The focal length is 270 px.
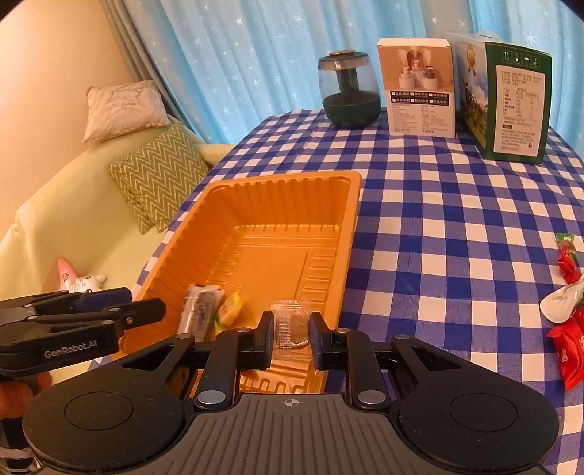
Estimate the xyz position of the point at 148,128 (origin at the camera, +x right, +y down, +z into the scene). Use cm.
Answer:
(-68.3, -59.9, 108.4)

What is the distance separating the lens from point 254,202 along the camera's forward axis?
0.37 meters

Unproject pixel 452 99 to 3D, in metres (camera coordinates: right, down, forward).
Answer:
(0.285, -0.272, 0.367)

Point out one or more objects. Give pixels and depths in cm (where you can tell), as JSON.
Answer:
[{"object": "dark snack packet", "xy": [199, 311], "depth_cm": 28.1}, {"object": "clear snack packet", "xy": [291, 325]}, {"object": "yellow-green candy", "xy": [230, 311], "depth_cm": 27.8}, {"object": "orange tray", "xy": [285, 179], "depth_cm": 33.3}]

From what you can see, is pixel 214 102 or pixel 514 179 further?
pixel 214 102

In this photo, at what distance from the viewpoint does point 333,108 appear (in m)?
0.51

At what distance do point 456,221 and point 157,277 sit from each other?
361 millimetres

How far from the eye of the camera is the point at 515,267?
0.745 ft

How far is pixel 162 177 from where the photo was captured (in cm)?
106.3

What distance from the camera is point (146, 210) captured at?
1085 mm

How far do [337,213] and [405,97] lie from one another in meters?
0.29

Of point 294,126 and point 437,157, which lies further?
point 294,126

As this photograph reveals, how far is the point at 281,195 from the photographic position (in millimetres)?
346

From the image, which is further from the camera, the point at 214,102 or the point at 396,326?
the point at 214,102

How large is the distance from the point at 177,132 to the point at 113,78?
648mm

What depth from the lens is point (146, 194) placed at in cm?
104.8

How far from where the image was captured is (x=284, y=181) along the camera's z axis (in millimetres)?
334

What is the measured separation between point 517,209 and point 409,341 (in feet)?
1.09
